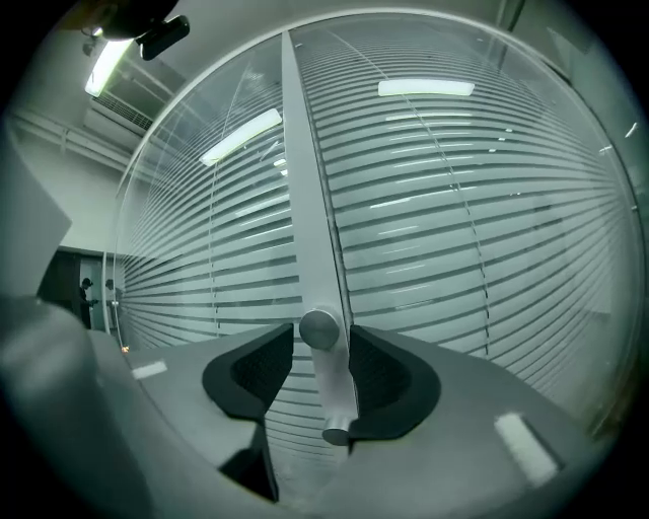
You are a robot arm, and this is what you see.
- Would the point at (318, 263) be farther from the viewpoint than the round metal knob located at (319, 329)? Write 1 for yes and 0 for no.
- 1
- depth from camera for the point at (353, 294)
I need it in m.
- 0.151 m
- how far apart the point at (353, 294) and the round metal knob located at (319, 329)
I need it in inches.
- 2.3 in
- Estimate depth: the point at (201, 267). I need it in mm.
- 207 mm
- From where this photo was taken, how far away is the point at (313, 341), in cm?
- 10.4 cm
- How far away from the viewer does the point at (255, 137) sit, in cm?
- 21.1 cm
